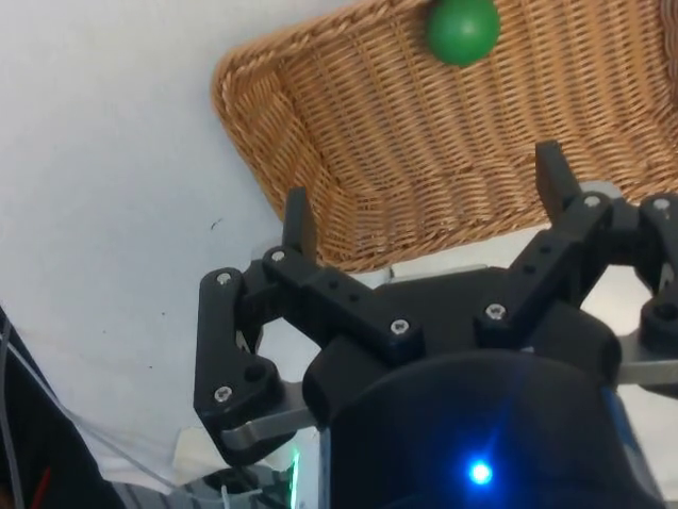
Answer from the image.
1. Estimate depth: the spot at pixel (97, 307). In metres, please.
Its depth is about 0.622 m.
2. What's the depth of the spot at pixel (81, 371) in this frame, in metres?
Close to 0.691 m.
3. The spot at pixel (81, 371) is how far from the spot at pixel (215, 146), in metres?
They're about 0.337 m apart.
4. Estimate the distance from the camera to the spot at pixel (215, 146). In metres, please.
0.493 m, roughly.
5. So how far is the spot at pixel (268, 60) from the spot at pixel (97, 307), in metres?
0.349 m or so.
